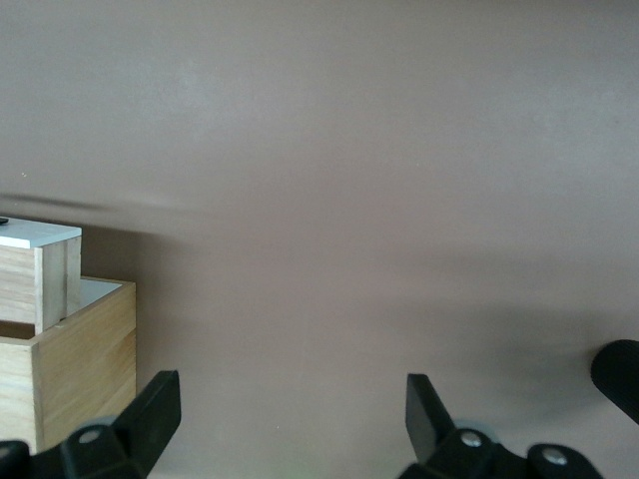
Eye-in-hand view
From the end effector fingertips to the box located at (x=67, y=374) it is 414 millimeters.
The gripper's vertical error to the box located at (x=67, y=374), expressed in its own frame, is 129 millimeters down.
